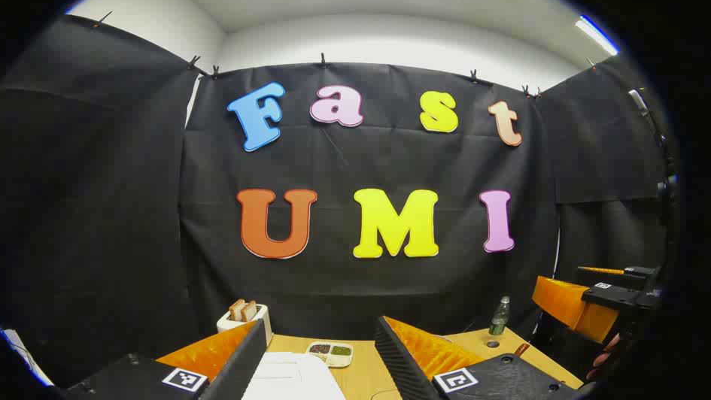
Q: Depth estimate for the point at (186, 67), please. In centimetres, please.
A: 76.2 cm
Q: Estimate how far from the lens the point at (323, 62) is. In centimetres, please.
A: 99.1 cm
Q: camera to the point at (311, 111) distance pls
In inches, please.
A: 37.3 in
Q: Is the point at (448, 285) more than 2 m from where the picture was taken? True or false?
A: False
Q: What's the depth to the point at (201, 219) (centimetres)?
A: 82.7 cm
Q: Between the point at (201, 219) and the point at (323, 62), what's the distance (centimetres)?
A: 99.9 cm
